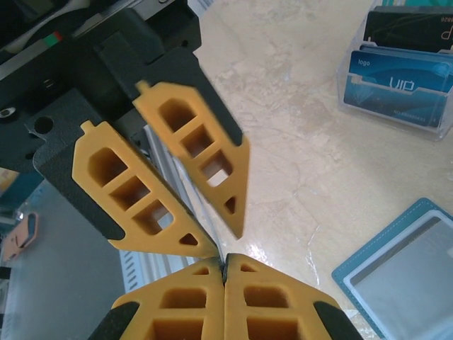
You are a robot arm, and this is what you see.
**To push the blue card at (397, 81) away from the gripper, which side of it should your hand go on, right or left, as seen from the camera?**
left

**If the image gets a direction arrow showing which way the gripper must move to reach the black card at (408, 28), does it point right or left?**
right

